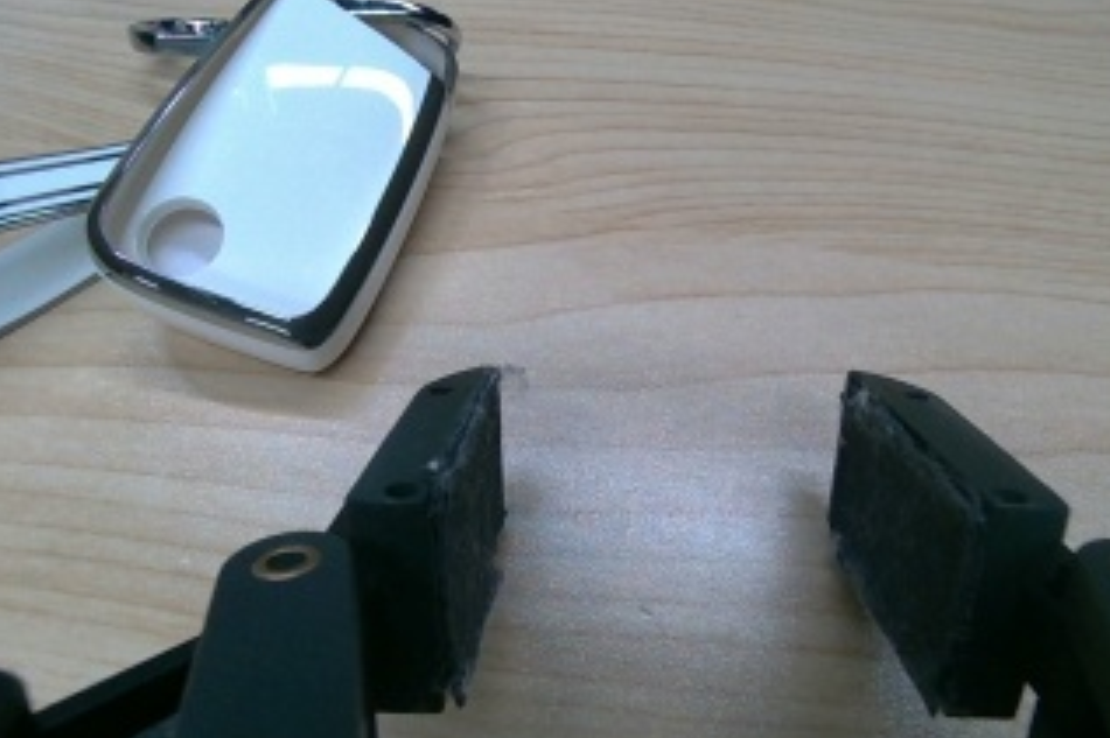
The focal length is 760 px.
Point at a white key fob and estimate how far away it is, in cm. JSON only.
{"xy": [250, 215], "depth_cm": 11.7}
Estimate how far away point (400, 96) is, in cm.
12.6
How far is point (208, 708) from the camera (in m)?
0.050
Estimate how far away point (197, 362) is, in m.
0.122
